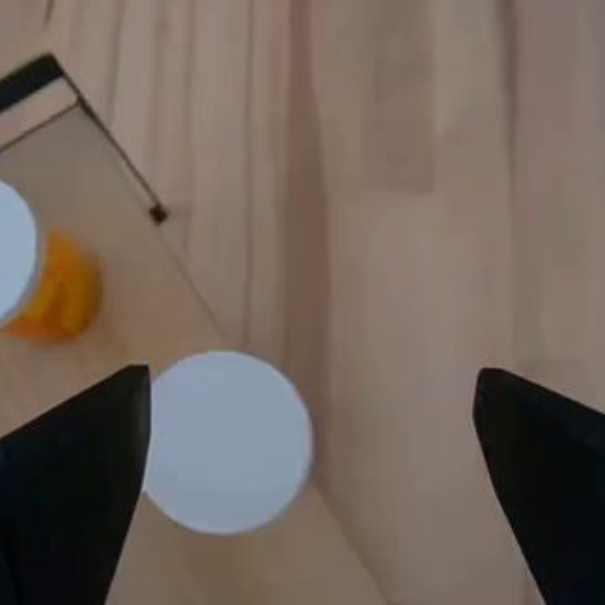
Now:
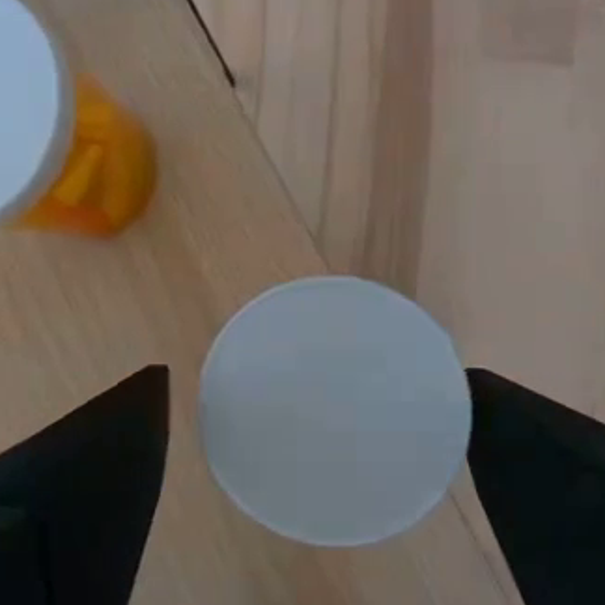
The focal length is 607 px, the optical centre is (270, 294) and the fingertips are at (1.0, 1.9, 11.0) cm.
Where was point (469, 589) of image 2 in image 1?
[359, 600]
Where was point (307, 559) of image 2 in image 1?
[228, 582]
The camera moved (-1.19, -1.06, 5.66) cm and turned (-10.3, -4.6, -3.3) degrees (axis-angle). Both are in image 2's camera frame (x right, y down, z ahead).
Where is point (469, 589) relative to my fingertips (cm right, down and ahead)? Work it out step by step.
Same point in image 1: (359, 600)
Lens distortion: small
Corrected for the turn = (359, 600) rotated by (10.3, 4.6, 3.3) degrees = (388, 482)
Shift in y = 482 - 589 = -107 px
Pixels from centre = 482 - 294 = 188 px
Depth = (focal length × move down - pixels from centre × move ahead) / shift = (607 × (-1.06) - 188 × 5.66) / (-107) = (-643.42 - 1064.08) / (-107) = -1707.5 / (-107) = 16.0 cm
Right of the camera = (x - centre x) × depth / focal length = (469 - 270) × 16.0 / 607 = 5.2 cm
Down from the camera = (y - centre y) × depth / focal length = (589 - 294) × 16.0 / 607 = 7.8 cm
From the fingertips = (right, down, depth) - fingertips = (5.2, 7.8, 16.0) - (1.0, 1.9, 11.0) = (4.2, 5.9, 5.0) cm
Between the fingers? no
